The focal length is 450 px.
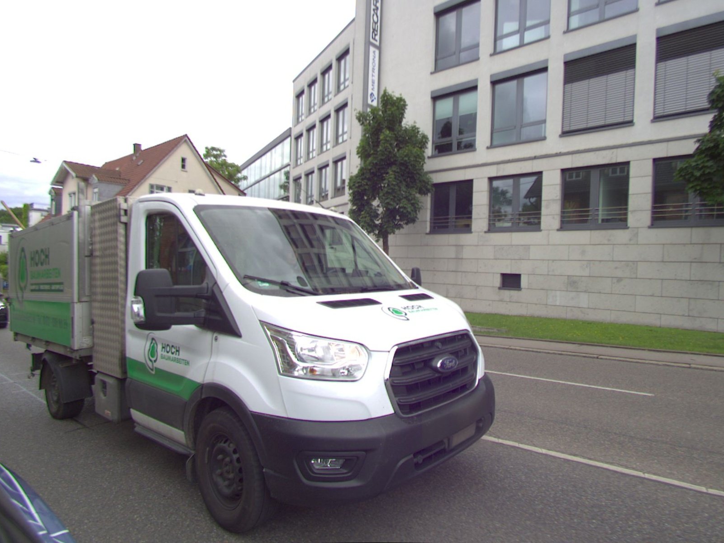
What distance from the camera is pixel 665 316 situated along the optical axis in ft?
42.0

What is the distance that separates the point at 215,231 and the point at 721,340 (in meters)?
11.6

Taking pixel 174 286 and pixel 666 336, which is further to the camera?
pixel 666 336

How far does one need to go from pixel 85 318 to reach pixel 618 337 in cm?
1135

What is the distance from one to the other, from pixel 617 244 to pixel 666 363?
6.40 metres

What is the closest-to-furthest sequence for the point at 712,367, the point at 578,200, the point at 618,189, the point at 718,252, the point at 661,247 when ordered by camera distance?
the point at 712,367 < the point at 718,252 < the point at 661,247 < the point at 618,189 < the point at 578,200

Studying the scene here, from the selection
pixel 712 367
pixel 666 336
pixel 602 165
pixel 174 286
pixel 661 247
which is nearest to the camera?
pixel 174 286

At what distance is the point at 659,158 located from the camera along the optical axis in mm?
13007

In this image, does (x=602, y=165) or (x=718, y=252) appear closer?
(x=718, y=252)

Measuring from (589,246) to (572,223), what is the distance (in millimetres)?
1353

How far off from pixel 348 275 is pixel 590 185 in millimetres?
16071

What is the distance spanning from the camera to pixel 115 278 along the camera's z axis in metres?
3.63

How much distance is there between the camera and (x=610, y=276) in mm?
13815

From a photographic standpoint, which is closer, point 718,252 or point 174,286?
point 174,286

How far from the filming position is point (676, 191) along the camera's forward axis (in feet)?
51.7

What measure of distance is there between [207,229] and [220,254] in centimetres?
71

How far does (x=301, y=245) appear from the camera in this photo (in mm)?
4851

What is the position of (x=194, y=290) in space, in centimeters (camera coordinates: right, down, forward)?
(-126, 14, 346)

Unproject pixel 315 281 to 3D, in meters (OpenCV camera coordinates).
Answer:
(-0.48, 0.10, 4.59)

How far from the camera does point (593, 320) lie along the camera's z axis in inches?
557

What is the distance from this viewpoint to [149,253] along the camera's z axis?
3645mm

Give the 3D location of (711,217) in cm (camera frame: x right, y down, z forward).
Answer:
(980, -147, 1230)

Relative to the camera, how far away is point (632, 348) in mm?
9769
